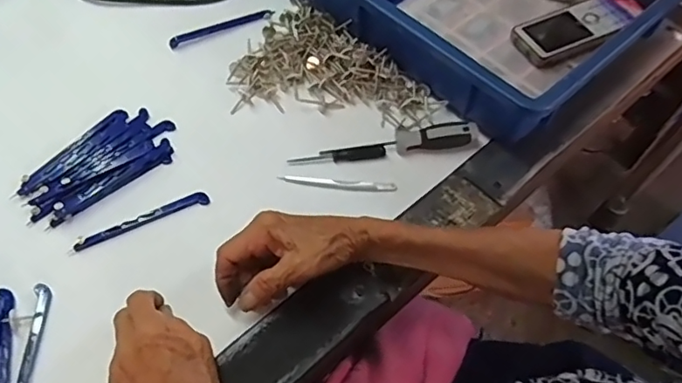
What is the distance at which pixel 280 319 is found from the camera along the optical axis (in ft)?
1.426

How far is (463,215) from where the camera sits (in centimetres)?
51.1

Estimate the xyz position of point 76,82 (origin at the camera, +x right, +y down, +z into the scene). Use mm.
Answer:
(-289, -119, 593)

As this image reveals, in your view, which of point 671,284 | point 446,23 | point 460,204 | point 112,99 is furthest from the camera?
point 446,23

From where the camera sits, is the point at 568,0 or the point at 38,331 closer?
the point at 38,331

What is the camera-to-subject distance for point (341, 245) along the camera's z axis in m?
0.418

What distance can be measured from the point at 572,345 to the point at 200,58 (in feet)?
1.554

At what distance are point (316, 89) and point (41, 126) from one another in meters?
0.289

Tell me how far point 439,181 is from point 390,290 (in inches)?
4.95

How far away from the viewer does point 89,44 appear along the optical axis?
617 mm

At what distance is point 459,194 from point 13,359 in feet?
1.313

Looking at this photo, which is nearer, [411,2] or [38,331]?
[38,331]

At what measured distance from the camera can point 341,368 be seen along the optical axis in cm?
48.6

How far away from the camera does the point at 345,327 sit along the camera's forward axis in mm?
432

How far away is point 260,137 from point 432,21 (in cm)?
25.0

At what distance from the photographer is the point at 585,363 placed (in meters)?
0.492

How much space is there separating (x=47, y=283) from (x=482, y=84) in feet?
1.341

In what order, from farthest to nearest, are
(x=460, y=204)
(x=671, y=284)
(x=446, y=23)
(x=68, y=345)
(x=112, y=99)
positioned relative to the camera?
(x=446, y=23) → (x=112, y=99) → (x=460, y=204) → (x=68, y=345) → (x=671, y=284)

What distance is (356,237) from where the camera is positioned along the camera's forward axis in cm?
42.5

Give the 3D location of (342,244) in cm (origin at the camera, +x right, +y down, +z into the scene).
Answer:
(0.1, 4.0, 41.9)

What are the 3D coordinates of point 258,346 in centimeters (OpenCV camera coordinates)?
(-6.4, 12.0, 42.1)

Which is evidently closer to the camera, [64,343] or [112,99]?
[64,343]

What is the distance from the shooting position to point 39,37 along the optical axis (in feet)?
2.031
